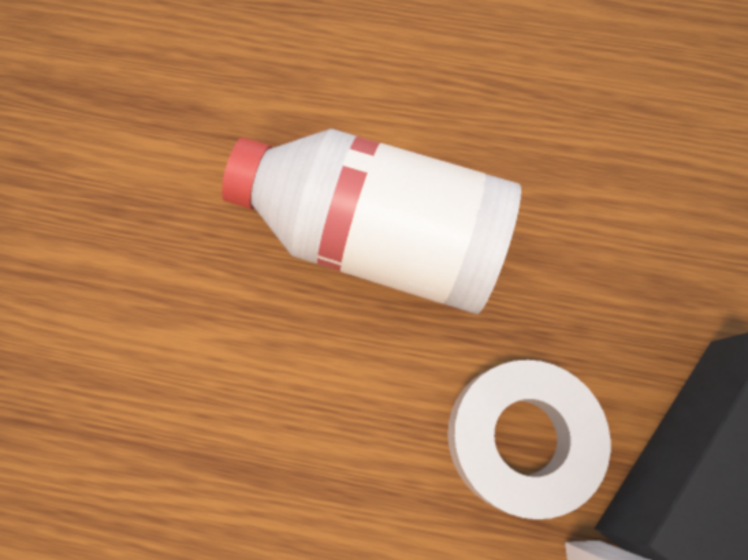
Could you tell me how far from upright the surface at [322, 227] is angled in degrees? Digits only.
47
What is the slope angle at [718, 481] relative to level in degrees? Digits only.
0
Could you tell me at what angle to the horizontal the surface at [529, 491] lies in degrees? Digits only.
0
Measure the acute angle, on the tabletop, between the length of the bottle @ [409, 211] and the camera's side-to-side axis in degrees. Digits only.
17
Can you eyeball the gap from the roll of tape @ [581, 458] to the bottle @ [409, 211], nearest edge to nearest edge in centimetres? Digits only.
2.4
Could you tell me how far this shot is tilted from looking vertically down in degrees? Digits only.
13
